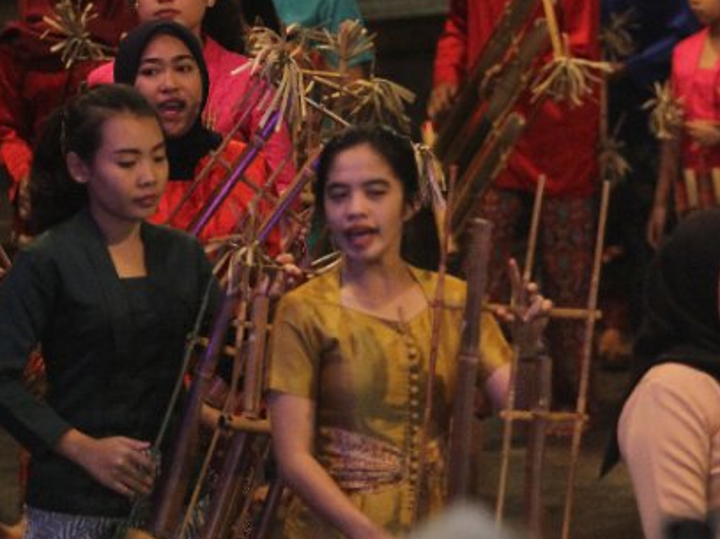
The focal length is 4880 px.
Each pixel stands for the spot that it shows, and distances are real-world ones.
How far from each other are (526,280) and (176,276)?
0.80m

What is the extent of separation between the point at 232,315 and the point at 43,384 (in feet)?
3.26

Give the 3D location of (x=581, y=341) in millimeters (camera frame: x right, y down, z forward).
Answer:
(638, 209, 14084)

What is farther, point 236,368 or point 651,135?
point 651,135

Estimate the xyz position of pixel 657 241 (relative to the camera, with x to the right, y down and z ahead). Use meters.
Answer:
(0.88, -0.08, 14.38)

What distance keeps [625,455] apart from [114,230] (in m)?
1.44

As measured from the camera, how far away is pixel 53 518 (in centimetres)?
872

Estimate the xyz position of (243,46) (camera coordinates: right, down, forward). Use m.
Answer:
(-0.27, -0.51, 11.26)

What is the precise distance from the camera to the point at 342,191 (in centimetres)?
844

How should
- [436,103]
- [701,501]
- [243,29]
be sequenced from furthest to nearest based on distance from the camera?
[436,103]
[243,29]
[701,501]

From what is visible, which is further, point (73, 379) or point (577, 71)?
point (577, 71)

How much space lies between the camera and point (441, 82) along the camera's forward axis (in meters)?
14.1

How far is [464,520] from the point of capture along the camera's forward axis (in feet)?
19.5

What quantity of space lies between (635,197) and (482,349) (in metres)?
6.60

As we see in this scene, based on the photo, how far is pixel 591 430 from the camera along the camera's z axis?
561 inches

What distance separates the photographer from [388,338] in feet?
27.7

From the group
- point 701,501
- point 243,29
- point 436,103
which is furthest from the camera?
point 436,103

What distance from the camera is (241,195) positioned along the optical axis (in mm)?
9832

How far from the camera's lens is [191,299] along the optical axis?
8737 millimetres

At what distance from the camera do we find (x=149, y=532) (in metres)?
8.65

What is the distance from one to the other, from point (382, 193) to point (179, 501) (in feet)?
2.28

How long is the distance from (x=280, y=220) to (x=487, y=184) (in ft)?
5.84
